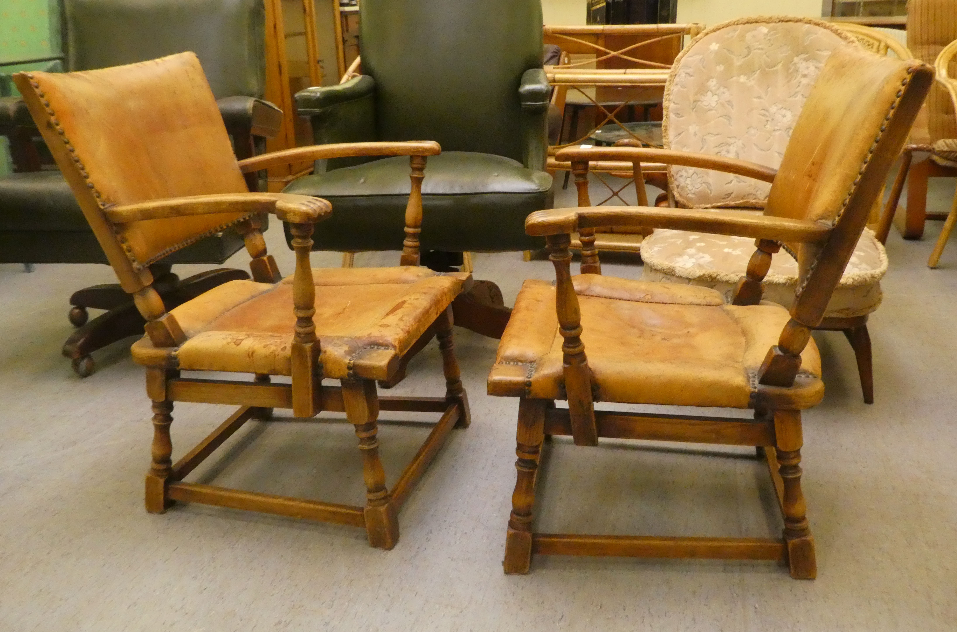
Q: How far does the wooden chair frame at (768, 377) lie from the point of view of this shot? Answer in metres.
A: 1.469 metres
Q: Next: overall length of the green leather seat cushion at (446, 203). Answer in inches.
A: 21.9 inches
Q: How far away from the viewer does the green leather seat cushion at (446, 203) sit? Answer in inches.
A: 85.6 inches
